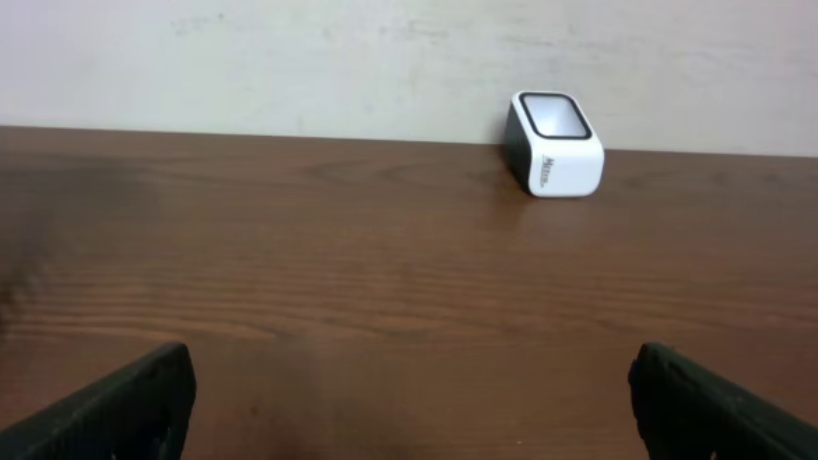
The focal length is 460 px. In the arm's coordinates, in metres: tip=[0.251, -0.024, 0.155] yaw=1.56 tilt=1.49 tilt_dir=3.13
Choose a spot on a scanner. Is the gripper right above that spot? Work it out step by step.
Scanner: at (554, 144)
Spot straight below the gripper: below the image
Offset right in the image ≈ 0.163 m
Offset up in the image ≈ 0.387 m
Image right, in the arm's axes = (cos(yaw), sin(yaw)) = (cos(1.56), sin(1.56)) = (0.011, 1.000)
Image up, in the arm's axes = (-sin(yaw), cos(yaw)) = (-1.000, 0.011)
Move = offset right · image right + offset up · image up = 0.163 · (0.011, 1.000) + 0.387 · (-1.000, 0.011) = (-0.385, 0.167) m
Target = tip + move = (0.251, -0.024) + (-0.385, 0.167) = (-0.134, 0.143) m
Length of the move = √((-0.385)² + 0.167²) = 0.420 m
Lined up (within 0.02 m)? 0.420 ≥ 0.02, so no
